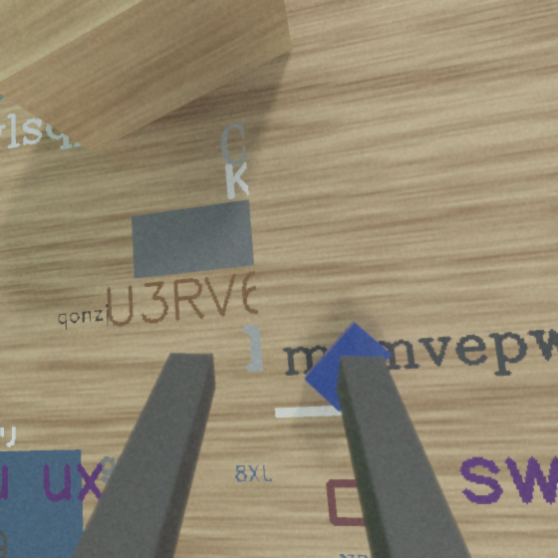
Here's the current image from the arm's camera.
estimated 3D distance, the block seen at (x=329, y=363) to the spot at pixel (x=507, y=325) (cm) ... 8.2
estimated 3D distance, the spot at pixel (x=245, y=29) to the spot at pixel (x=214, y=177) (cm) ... 6.9
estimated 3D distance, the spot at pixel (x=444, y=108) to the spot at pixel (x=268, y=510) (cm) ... 21.3
